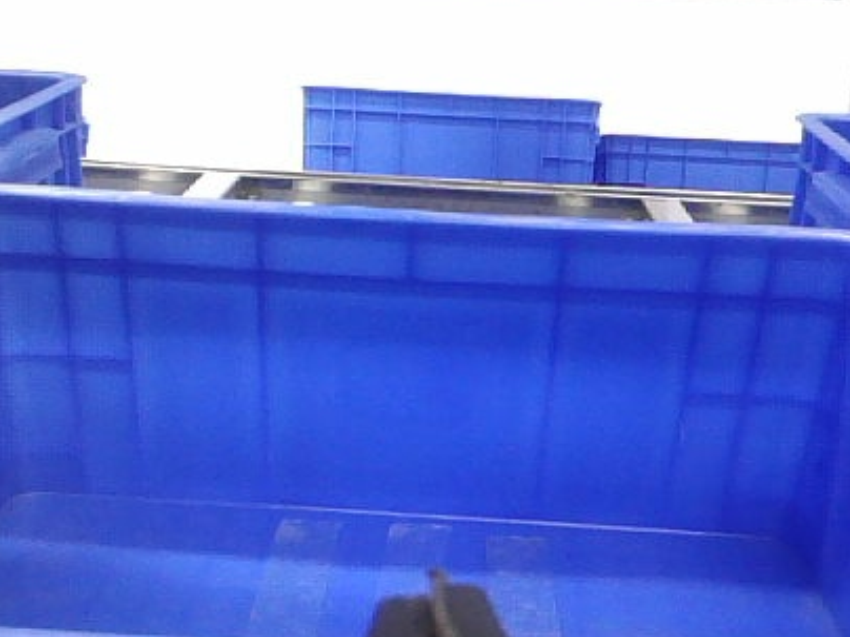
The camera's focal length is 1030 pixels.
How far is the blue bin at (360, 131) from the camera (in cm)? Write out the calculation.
Actual size: about 41.5 cm
Opposite edges: (306, 128), (596, 143)
Size in the image = sqrt((596 - 306)^2 + (143 - 128)^2) = 290 px
Distance from the camera = focal length * actual size / size in the image = 1030 * 41.5 / 290 = 147.4 cm
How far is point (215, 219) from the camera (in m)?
0.468
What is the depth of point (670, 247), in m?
0.465
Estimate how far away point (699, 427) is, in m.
0.500
